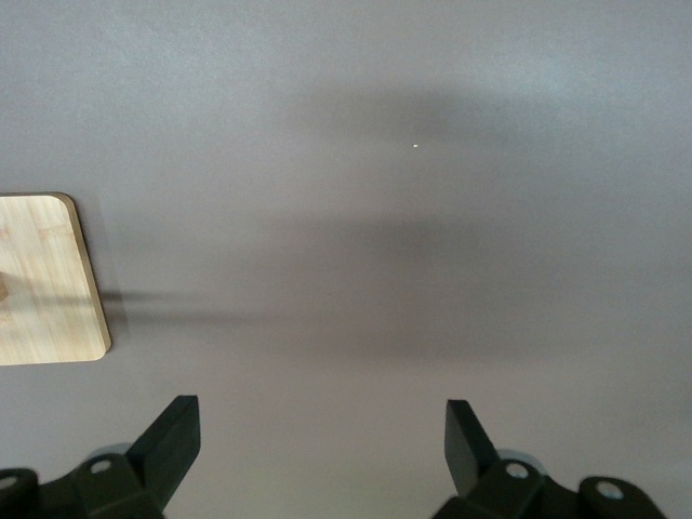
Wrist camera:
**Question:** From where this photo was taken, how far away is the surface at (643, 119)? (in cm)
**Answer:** Estimated at 36.8 cm.

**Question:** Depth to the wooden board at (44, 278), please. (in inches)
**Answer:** 14.3 in or so.

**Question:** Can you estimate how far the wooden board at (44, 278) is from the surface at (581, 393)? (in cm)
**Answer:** 56.7 cm or so.

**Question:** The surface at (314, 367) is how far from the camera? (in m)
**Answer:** Depth: 0.436 m.

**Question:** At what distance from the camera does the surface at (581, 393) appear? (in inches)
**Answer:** It's roughly 19.1 in from the lens.

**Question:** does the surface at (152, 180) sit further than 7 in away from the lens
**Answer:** yes

